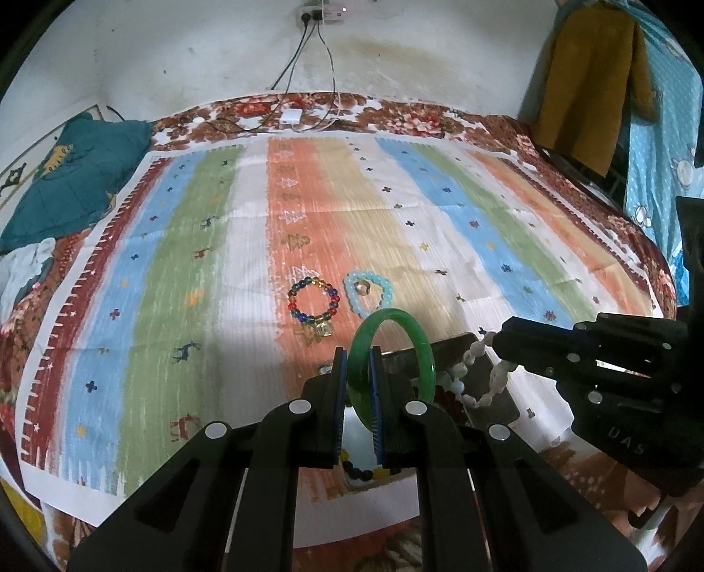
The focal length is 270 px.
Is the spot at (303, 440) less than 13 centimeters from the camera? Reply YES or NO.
YES.
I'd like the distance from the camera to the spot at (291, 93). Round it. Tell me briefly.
84 centimeters, roughly.
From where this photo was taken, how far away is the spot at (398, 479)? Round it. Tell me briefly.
About 19 centimeters.
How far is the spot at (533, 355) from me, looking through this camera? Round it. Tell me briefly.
11 centimeters or so.
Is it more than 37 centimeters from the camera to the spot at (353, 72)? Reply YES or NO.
YES.
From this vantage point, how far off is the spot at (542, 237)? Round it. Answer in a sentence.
Its depth is about 50 centimeters.
